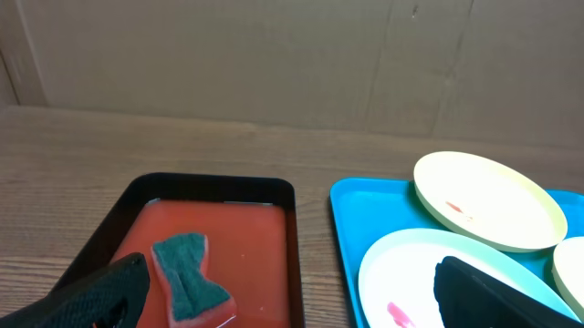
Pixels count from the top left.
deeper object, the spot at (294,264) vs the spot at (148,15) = spot at (148,15)
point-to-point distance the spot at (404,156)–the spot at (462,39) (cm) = 24.0
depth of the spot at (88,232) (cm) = 31.8
